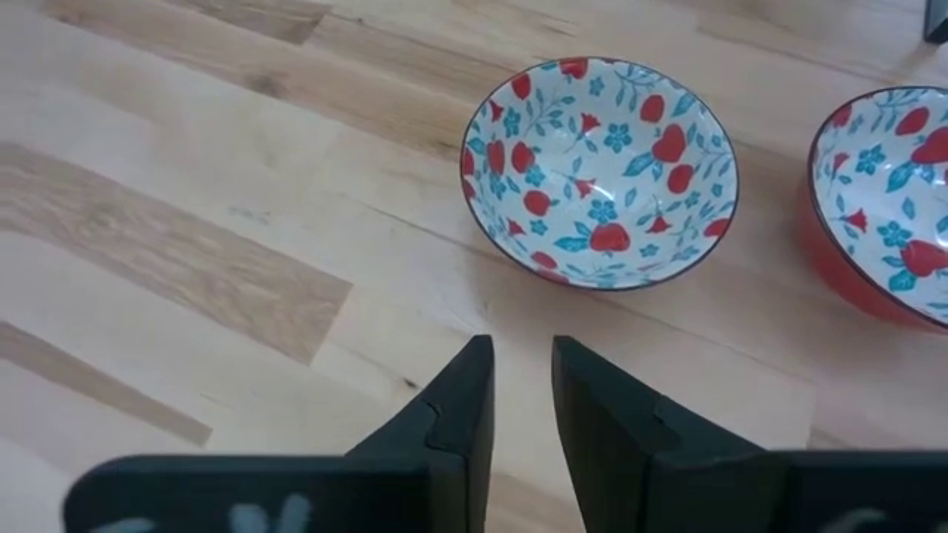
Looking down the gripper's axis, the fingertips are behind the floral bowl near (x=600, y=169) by 16 cm.
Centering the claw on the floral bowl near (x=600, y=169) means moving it 6 cm right and 2 cm up.
